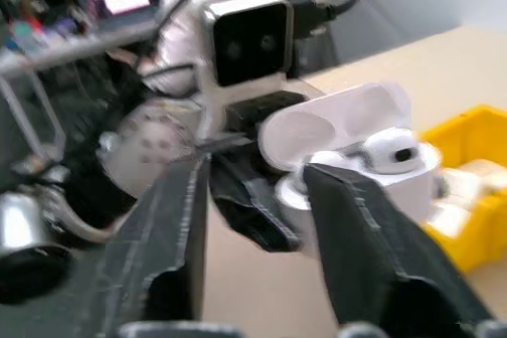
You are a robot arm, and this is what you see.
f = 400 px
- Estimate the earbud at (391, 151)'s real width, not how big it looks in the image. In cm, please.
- approx. 1.9 centimeters
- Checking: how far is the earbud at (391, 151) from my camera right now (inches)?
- approx. 5.2 inches
